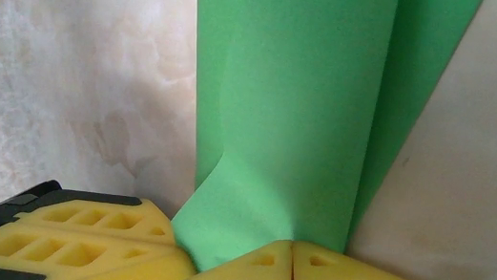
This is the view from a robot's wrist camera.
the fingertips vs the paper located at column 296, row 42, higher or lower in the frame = lower
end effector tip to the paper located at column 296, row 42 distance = 54mm
